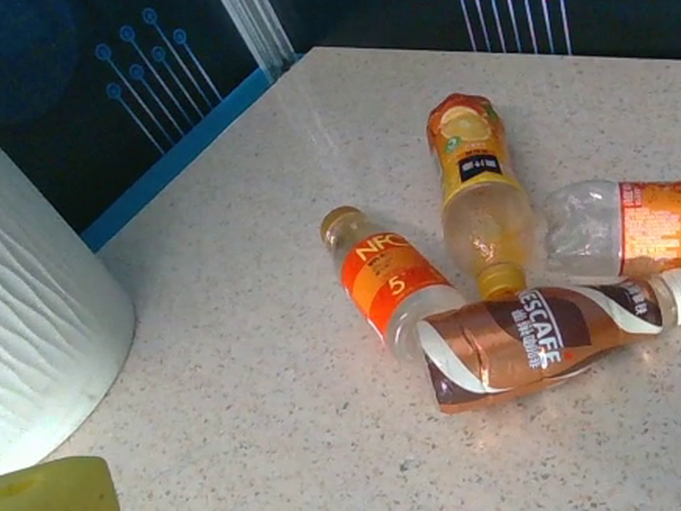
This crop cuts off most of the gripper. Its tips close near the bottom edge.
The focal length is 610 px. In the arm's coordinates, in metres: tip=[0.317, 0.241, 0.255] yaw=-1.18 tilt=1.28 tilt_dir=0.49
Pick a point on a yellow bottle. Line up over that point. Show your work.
Yellow bottle: at (489, 222)
Spot straight below the gripper: below the image
Offset right in the image ≈ -0.006 m
Offset up in the image ≈ 0.261 m
Image right, in the arm's axes = (cos(yaw), sin(yaw)) = (cos(-1.18), sin(-1.18)) = (0.381, -0.925)
Image up, in the arm's axes = (-sin(yaw), cos(yaw)) = (0.925, 0.381)
Move = offset right × image right + offset up × image up = -0.006 × (0.381, -0.925) + 0.261 × (0.925, 0.381) = (0.239, 0.105) m
Target = tip + move = (0.317, 0.241) + (0.239, 0.105) = (0.556, 0.346) m
Length of the move = √(0.239² + 0.105²) = 0.261 m
Lined up before moving (within 0.02 m)? 0.261 ≥ 0.02, so no
